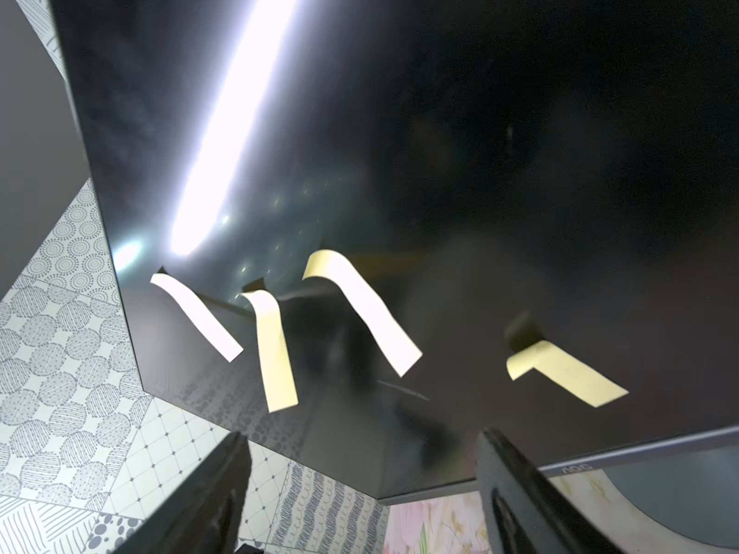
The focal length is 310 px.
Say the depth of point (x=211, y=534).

Looks like 0.077 meters.

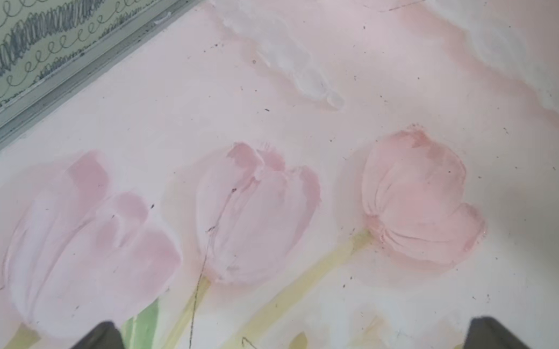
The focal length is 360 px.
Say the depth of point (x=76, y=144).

Looks like 0.271 meters.

